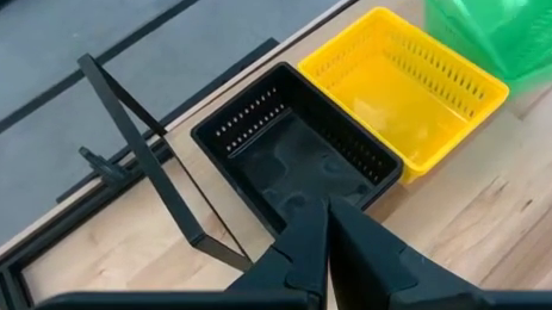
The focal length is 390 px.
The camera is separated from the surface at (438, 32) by 0.4 m.
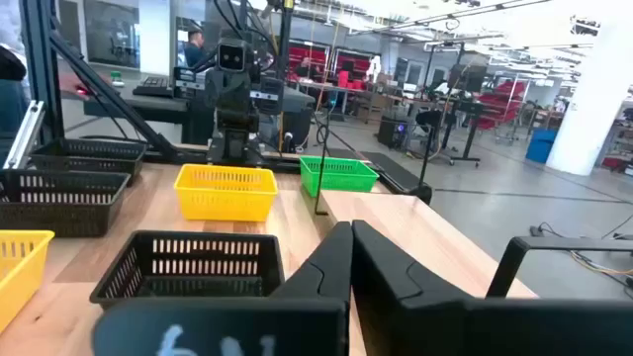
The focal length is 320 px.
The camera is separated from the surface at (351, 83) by 3.9 m.
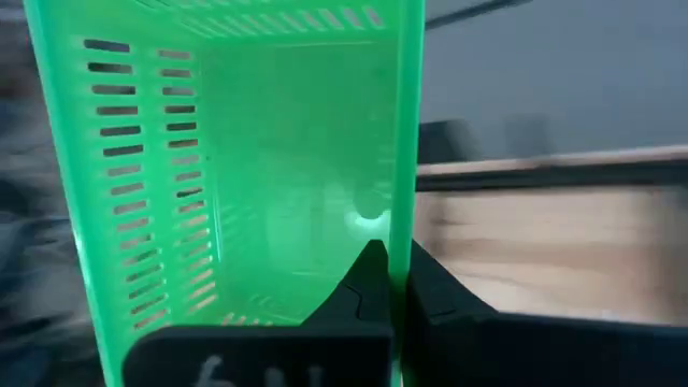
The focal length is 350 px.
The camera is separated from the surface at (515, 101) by 0.5 m.
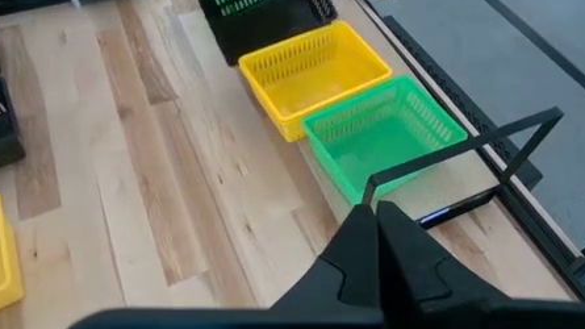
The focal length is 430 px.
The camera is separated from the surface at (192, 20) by 0.7 m.
